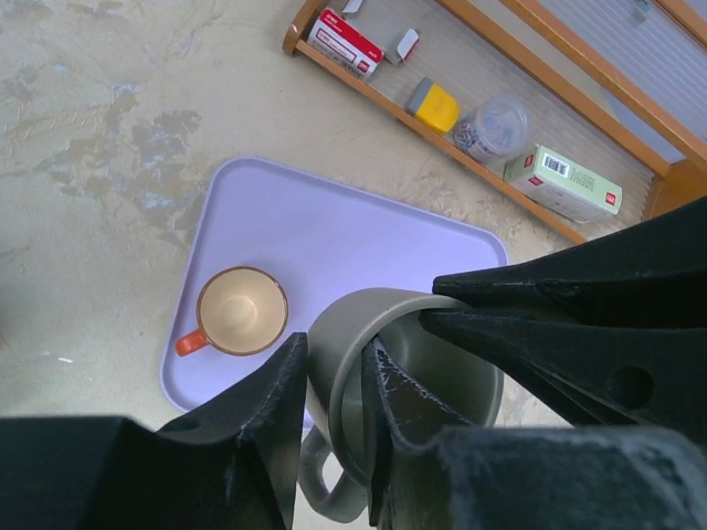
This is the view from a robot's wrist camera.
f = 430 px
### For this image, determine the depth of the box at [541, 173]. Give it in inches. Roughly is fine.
17 in

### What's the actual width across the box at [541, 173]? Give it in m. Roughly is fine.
0.06 m

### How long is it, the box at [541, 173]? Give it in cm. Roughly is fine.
12 cm

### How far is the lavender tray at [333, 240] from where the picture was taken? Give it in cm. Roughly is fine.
40 cm

